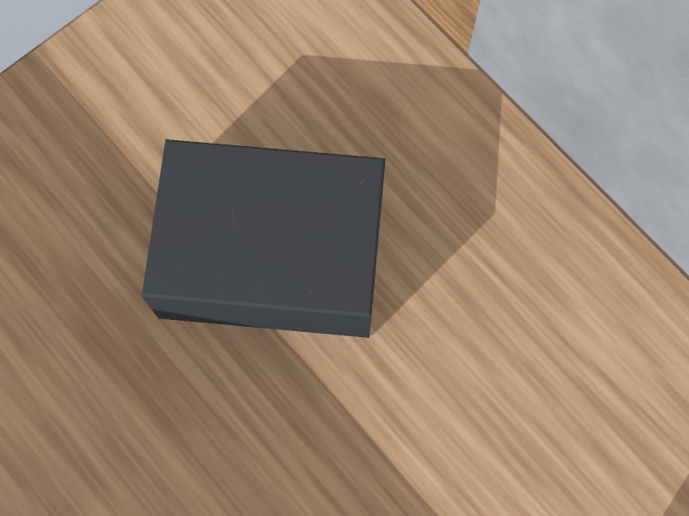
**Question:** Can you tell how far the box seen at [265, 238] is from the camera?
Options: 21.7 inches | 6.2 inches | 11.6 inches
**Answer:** 11.6 inches

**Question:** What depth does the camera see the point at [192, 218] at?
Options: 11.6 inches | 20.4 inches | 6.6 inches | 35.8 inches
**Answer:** 11.6 inches

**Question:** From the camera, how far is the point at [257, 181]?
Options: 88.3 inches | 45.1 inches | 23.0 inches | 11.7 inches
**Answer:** 11.7 inches

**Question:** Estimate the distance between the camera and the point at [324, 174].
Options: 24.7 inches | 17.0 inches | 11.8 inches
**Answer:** 11.8 inches

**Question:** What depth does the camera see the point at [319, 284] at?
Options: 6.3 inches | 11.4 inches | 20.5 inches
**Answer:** 11.4 inches

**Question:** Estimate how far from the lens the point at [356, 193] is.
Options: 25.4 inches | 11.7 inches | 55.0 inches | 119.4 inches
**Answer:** 11.7 inches

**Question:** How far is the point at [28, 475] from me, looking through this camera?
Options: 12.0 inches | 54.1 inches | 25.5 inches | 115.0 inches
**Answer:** 12.0 inches

